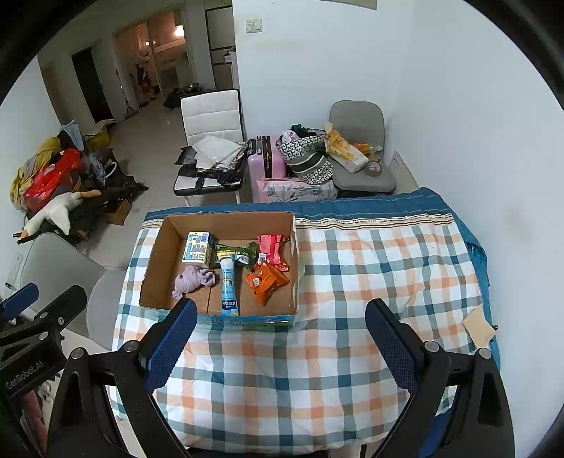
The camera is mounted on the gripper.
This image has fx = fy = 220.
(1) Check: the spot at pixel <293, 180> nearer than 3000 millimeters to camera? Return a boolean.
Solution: true
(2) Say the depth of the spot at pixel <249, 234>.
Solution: about 572 millimeters
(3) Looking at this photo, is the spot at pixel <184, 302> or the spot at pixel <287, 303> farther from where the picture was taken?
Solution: the spot at pixel <287, 303>
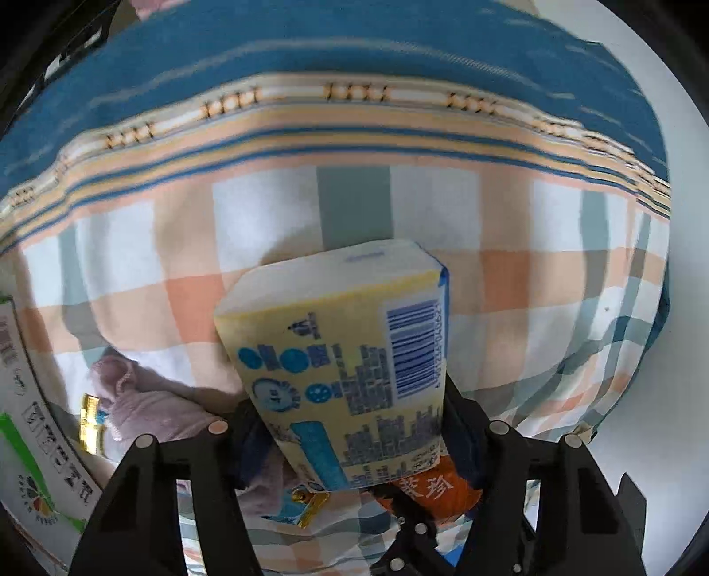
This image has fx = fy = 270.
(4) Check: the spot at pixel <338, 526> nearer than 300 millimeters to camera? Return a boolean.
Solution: true
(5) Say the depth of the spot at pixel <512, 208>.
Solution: about 101 millimeters
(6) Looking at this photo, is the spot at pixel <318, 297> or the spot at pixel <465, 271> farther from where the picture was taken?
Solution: the spot at pixel <465, 271>
